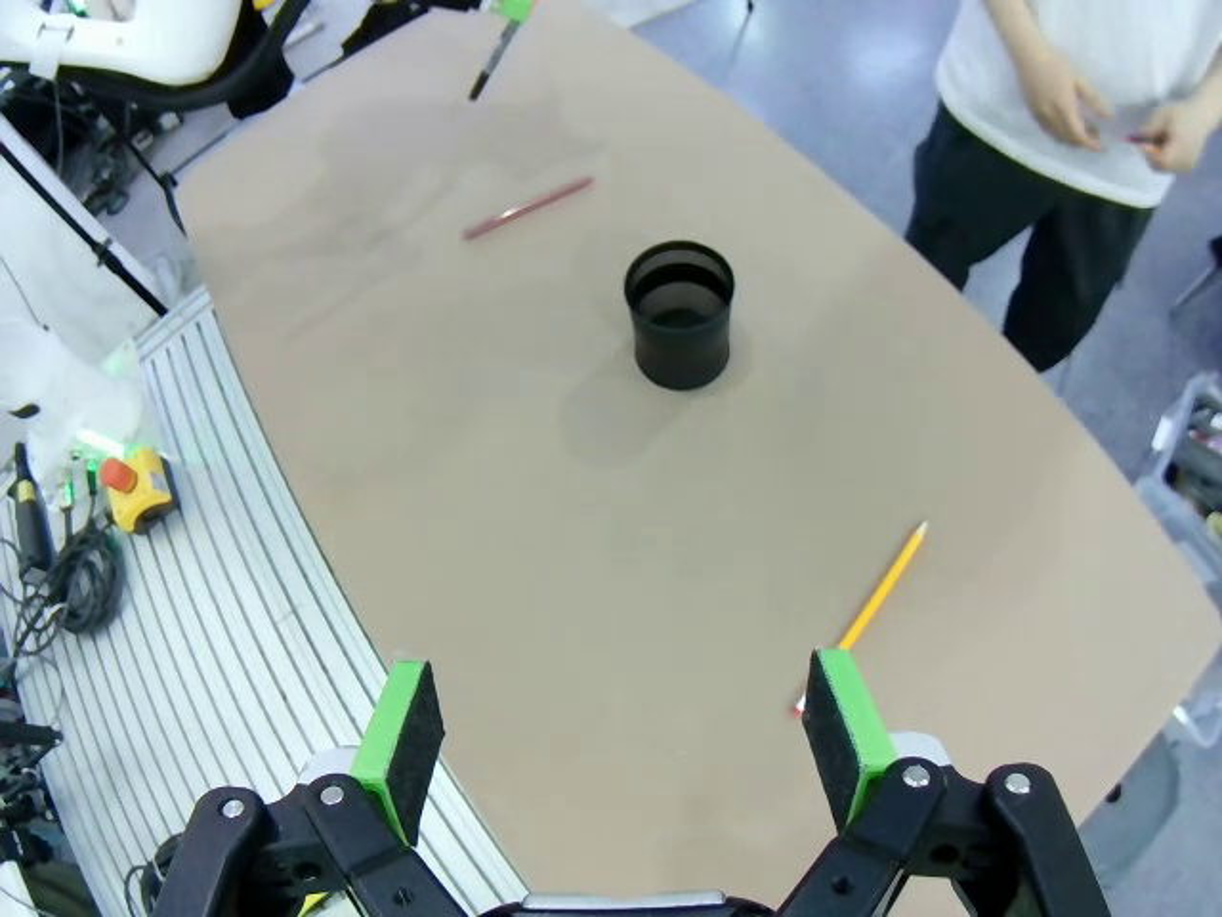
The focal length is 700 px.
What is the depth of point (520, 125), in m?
0.712
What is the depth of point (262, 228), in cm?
71.1
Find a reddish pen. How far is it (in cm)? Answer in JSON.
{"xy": [562, 191], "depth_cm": 66.7}
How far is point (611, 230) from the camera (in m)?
0.645
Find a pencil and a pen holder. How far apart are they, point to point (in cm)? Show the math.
Pencil: pixel (905, 554), depth ≈ 50.7 cm
Pen holder: pixel (680, 285), depth ≈ 55.1 cm
Offset across the image ≈ 27.7 cm
Depth offset = 55.1 − 50.7 = 4.4 cm
Distance = √(offset across the image² + depth offset²) = √(27.7² + 4.4²) = 28.0 cm
